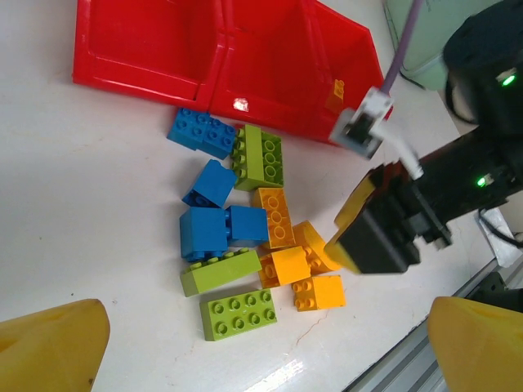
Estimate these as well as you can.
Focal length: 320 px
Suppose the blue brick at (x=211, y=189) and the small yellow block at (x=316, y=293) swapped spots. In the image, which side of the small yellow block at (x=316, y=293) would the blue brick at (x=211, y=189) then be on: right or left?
right

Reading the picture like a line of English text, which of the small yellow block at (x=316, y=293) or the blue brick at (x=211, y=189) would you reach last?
the small yellow block

